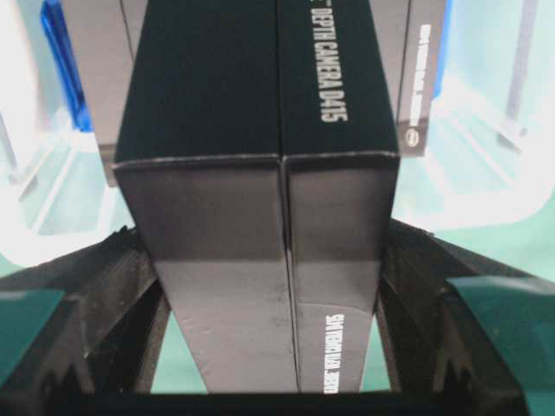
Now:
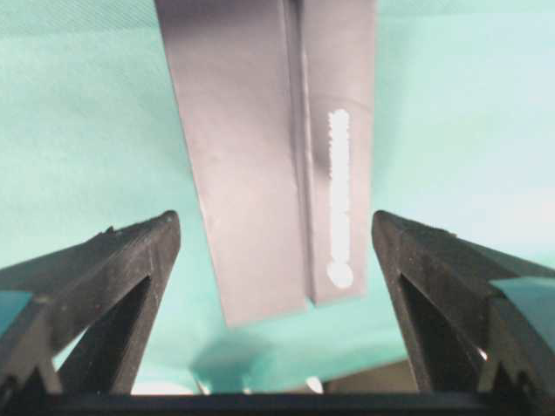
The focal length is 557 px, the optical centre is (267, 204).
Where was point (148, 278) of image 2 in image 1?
on the gripper
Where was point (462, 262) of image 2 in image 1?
on the gripper
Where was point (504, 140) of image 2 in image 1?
hidden
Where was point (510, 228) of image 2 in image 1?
hidden
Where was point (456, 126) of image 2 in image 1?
hidden
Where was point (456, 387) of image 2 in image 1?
on the gripper
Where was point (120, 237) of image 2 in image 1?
on the gripper
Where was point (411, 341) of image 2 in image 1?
on the gripper
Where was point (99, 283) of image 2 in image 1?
on the gripper
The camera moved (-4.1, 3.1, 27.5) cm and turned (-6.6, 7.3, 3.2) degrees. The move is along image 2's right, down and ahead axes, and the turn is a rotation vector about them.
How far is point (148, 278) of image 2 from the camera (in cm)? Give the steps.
Match in image 1: it moves with the camera, so can't triangulate
Estimated depth ≈ 14.5 cm
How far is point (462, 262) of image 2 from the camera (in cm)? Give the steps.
Match in image 1: it moves with the camera, so can't triangulate
Estimated depth ≈ 11.2 cm
